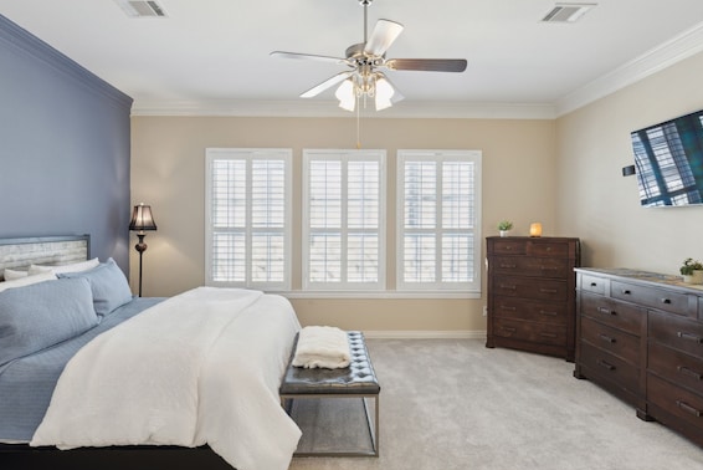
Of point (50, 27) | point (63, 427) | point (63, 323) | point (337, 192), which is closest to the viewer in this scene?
point (63, 427)

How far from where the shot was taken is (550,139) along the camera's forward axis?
5424 mm

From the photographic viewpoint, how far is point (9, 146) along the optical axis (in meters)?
3.18

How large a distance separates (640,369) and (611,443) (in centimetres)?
70

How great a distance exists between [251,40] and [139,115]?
7.99 feet

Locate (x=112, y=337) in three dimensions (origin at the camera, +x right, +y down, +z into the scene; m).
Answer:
(-1.33, 0.57, 2.40)

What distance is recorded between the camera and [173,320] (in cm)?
276

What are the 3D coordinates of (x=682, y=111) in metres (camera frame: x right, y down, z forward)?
(2.59, -0.97, 3.49)

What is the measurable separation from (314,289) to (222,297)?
1.78 meters

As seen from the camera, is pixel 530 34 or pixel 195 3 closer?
pixel 195 3

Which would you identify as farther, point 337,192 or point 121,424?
point 337,192

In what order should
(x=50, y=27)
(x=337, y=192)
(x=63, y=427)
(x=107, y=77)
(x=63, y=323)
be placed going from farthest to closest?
(x=337, y=192) > (x=107, y=77) > (x=50, y=27) > (x=63, y=323) > (x=63, y=427)

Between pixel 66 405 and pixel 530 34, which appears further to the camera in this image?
pixel 530 34

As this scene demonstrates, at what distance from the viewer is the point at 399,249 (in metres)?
5.33

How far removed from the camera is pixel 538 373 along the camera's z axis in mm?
4212

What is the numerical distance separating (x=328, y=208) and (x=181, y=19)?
8.84ft

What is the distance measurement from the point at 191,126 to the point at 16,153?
2.14 meters

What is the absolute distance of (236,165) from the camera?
5.21 metres

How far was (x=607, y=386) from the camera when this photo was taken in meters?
3.71

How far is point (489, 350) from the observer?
16.2 ft

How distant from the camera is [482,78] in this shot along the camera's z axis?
14.4 feet

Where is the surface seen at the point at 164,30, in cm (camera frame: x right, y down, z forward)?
(-141, -155, 323)

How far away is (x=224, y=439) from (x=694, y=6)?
390 cm
